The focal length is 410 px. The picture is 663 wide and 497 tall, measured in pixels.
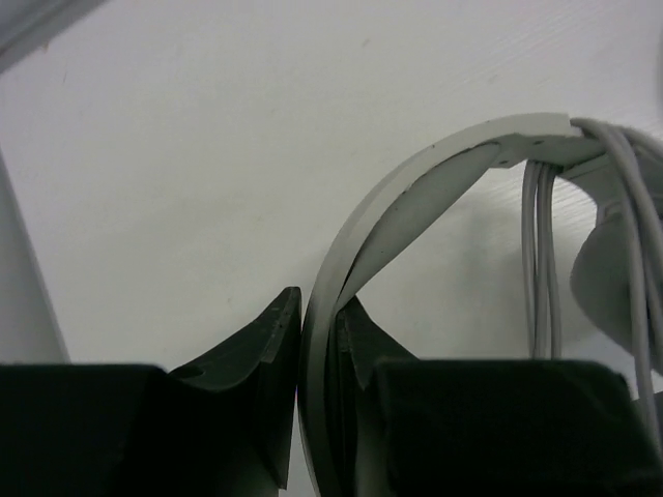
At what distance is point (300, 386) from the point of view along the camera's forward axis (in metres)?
0.12

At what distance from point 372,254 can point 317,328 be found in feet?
0.10

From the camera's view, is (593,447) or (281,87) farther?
(281,87)

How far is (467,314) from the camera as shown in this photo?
0.29 m

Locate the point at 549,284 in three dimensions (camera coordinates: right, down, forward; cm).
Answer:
(10.0, 1.4, 18.7)

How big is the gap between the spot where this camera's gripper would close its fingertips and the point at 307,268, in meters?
0.17

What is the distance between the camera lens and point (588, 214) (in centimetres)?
27.3

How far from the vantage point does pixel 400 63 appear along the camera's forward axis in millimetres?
307

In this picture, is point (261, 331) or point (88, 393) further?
point (261, 331)

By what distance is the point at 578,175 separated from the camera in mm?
165

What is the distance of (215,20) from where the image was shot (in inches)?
13.70

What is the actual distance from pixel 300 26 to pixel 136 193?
20.5cm

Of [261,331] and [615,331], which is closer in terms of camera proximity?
[261,331]

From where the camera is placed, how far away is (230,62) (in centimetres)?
34.4

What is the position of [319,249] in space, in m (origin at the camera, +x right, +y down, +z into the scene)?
(-0.012, -0.004, 0.321)

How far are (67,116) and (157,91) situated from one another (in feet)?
0.34

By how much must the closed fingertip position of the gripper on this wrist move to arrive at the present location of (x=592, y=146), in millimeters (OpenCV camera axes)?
(104, -57, 3)

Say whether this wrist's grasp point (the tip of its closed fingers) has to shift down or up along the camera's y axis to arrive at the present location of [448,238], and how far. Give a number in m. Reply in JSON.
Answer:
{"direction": "up", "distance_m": 0.028}

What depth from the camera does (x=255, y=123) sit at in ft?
1.11

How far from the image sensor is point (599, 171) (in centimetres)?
16.0

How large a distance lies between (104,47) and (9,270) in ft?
0.86

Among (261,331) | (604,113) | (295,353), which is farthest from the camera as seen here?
(604,113)

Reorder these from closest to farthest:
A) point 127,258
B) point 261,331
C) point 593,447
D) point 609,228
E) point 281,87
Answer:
point 593,447 < point 261,331 < point 609,228 < point 281,87 < point 127,258

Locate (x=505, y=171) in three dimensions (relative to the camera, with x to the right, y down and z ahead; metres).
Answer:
(0.122, -0.059, 0.287)

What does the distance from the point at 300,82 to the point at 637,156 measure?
24.9 centimetres

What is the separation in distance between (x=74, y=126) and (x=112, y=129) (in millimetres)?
46

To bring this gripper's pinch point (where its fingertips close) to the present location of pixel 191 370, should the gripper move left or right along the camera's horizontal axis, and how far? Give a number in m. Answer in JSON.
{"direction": "left", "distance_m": 0.021}
